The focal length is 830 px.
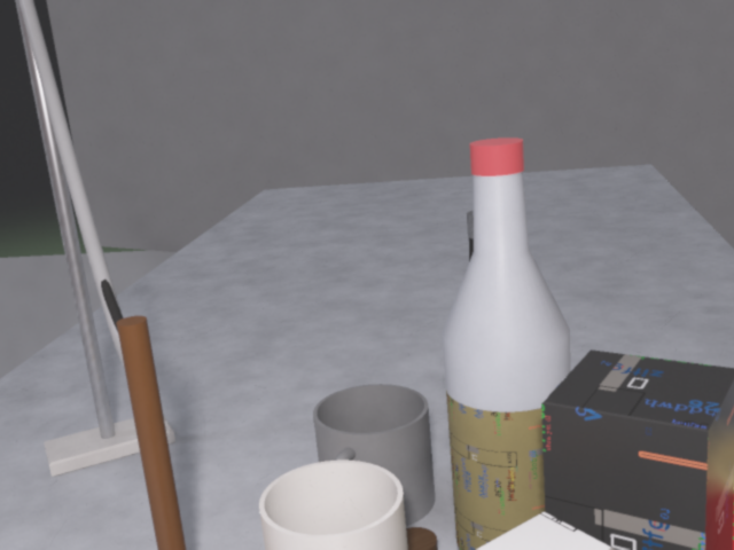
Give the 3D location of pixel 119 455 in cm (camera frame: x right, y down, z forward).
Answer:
(-23.7, 17.3, 79.0)

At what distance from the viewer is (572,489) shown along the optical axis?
1.345 feet

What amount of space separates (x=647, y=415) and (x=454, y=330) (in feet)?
0.460

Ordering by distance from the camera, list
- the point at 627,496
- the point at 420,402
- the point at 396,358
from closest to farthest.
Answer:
1. the point at 627,496
2. the point at 420,402
3. the point at 396,358

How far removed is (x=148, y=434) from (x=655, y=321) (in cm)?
70.8

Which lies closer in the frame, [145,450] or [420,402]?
[145,450]

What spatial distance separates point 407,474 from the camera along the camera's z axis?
0.637 meters

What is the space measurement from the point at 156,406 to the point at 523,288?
0.229m

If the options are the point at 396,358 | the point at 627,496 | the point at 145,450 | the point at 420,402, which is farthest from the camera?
the point at 396,358

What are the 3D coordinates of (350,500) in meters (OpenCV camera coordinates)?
(-0.011, 0.145, 0.536)

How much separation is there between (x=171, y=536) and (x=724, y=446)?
326mm

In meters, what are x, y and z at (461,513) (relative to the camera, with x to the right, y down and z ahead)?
(0.060, 0.151, 0.531)

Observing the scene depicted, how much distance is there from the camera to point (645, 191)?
1720 millimetres

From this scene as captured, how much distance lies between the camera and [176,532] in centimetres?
52.3

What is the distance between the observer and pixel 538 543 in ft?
0.948

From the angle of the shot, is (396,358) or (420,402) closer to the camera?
(420,402)

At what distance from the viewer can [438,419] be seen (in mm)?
816

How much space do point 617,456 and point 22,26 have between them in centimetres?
58.7

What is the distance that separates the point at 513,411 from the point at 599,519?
0.093 meters

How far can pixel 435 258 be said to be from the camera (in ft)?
4.527

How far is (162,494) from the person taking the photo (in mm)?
513

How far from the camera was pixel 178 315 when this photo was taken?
120.6 cm

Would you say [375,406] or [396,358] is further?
[396,358]
